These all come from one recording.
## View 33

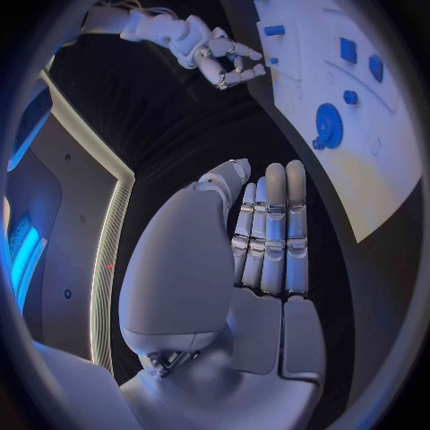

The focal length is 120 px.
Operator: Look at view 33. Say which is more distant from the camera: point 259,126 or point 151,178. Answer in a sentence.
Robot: Of point 259,126 and point 151,178, the one farther from the camera is point 151,178.
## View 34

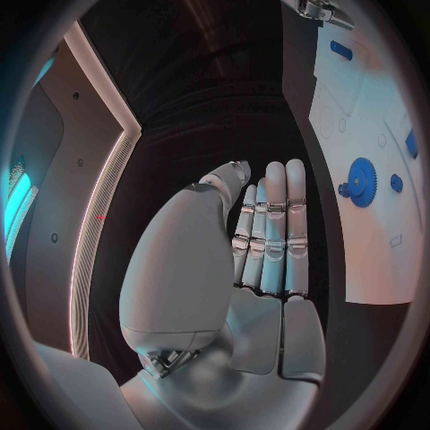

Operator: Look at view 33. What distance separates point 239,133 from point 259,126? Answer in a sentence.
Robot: A string stretched from point 239,133 to point 259,126 would measure 16.1 cm.
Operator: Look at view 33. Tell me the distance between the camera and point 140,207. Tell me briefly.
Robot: Measured from the camera, point 140,207 is 112.4 cm away.
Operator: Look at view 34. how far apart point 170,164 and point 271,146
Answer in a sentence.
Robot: Measured point to point, point 170,164 and point 271,146 are 75.9 cm apart.
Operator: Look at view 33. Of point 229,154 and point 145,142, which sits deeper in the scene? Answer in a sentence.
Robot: Comparing point 229,154 with point 145,142, the object at greater depth is point 145,142.
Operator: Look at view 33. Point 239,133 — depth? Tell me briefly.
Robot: Judging by eye, point 239,133 is 85.8 cm from the camera.
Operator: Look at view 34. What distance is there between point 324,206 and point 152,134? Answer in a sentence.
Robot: The segment joining point 324,206 and point 152,134 has a length of 156.2 cm.
